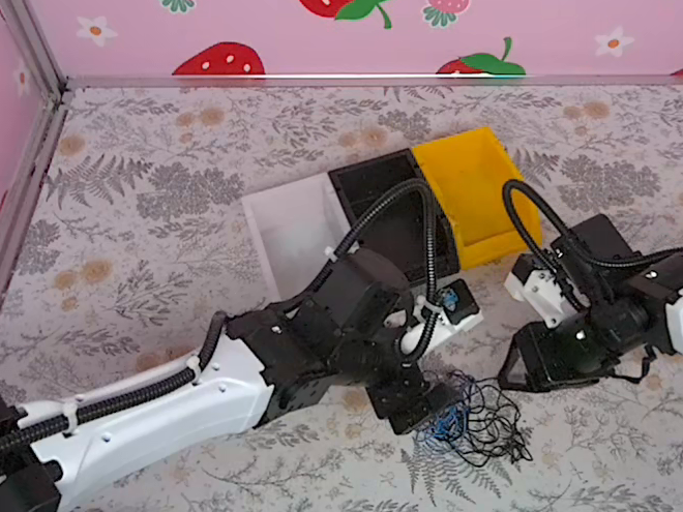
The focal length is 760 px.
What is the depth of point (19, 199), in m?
1.15
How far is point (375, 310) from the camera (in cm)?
65.0
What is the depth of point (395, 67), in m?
1.26
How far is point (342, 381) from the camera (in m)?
0.68
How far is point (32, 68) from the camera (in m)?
1.21
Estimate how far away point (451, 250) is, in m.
0.97
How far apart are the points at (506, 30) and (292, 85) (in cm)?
35.6
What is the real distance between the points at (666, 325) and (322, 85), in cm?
73.3
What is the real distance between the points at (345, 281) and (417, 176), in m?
0.40
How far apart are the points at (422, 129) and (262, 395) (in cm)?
66.6
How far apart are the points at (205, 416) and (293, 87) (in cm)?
75.9
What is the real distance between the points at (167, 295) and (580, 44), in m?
0.75
